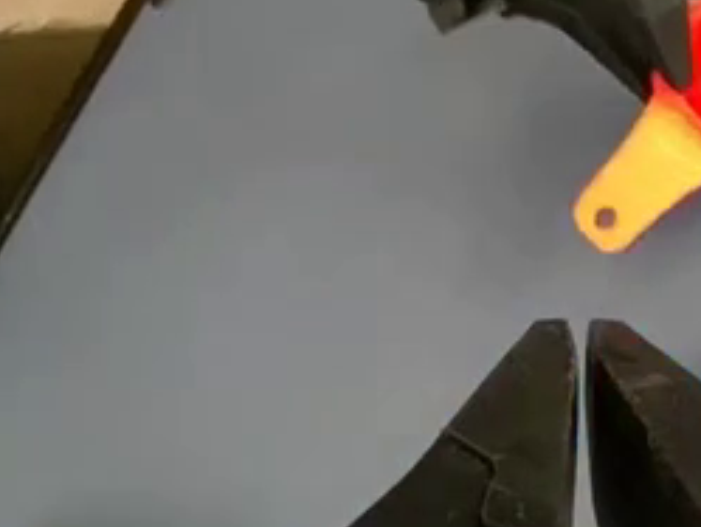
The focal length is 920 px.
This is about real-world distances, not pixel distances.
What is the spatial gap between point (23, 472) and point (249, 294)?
0.481 ft

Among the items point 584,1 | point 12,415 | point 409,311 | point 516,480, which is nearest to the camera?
point 516,480

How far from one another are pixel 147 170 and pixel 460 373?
234 millimetres

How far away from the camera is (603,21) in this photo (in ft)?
1.225

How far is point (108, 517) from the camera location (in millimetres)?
483

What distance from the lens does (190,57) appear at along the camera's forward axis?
58.4 cm

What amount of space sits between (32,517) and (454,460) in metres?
0.472

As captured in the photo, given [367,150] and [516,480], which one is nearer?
[516,480]

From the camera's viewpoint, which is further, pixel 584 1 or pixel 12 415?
pixel 12 415

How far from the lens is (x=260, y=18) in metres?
0.575

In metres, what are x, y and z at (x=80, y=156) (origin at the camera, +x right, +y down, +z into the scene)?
(-0.160, -0.066, 0.586)

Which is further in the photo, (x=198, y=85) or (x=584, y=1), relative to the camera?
(x=198, y=85)

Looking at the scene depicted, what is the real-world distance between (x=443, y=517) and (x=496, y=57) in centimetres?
46.0

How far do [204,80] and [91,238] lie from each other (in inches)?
4.47

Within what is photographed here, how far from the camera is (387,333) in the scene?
46.2 centimetres

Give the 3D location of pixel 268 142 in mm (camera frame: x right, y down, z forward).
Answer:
(-44, -69, 536)

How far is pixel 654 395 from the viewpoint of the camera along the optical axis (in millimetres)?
82

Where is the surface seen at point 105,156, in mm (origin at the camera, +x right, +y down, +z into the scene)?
(-143, -65, 578)

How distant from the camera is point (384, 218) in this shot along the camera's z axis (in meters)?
0.488

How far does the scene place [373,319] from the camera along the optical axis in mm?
468

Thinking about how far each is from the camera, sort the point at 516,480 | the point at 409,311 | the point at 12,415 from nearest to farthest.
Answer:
1. the point at 516,480
2. the point at 409,311
3. the point at 12,415

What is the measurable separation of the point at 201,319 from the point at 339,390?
0.092 meters

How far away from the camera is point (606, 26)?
1.226ft
